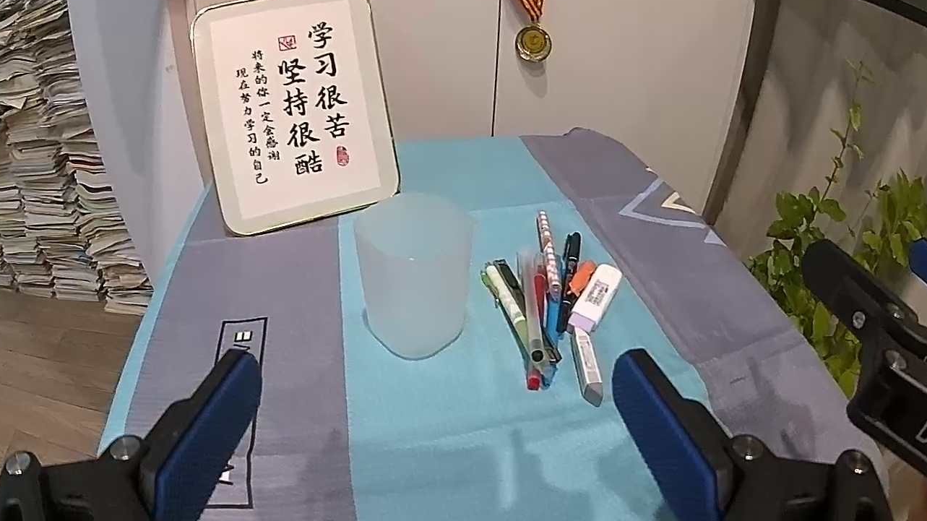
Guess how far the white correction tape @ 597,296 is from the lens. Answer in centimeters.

approx. 33.7 cm

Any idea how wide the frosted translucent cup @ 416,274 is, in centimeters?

approx. 7.1 cm

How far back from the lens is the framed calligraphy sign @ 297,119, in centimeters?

approx. 41.9 cm

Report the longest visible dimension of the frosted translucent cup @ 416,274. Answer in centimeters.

approx. 11.6 cm

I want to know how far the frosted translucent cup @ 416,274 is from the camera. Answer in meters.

approx. 0.259 m

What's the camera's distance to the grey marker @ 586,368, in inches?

approx. 11.0 in

